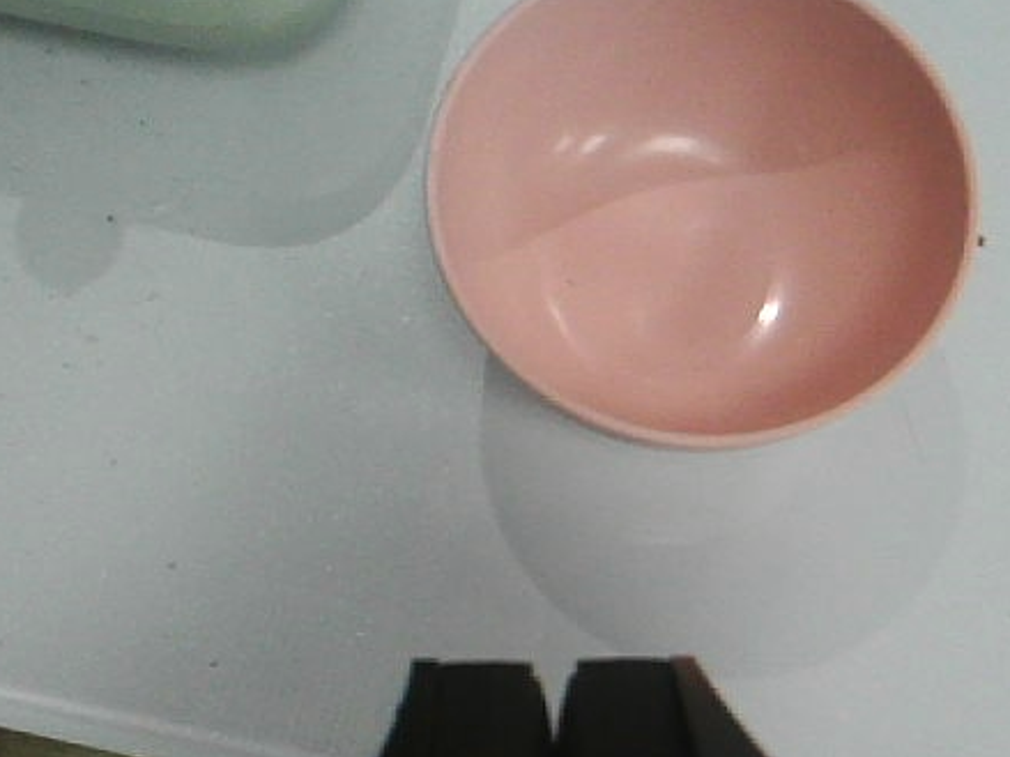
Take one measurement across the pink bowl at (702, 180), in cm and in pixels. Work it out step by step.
Real size: about 12.8 cm
Opposite edges: (513, 9), (884, 380)
Size in the image = sqrt((884 - 513)^2 + (380 - 9)^2) = 525 px
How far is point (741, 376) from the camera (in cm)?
30.2
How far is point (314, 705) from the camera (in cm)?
29.3
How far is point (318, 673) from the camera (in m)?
0.30
